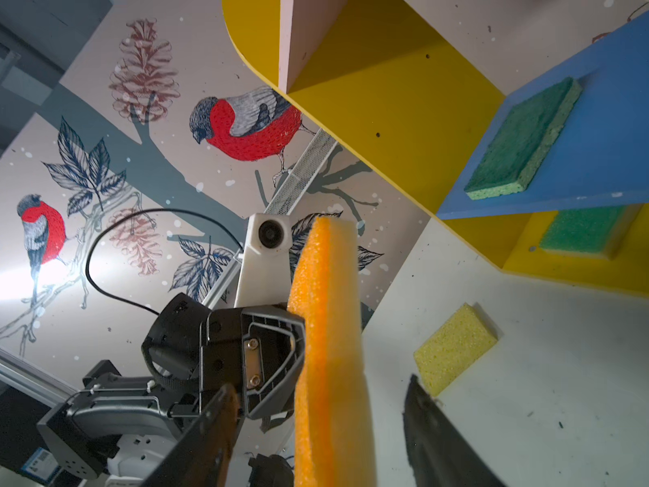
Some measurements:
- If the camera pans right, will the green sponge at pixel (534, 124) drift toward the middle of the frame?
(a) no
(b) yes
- b
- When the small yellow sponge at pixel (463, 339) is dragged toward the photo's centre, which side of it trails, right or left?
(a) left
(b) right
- b
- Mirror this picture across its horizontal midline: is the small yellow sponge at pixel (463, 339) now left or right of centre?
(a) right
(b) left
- a
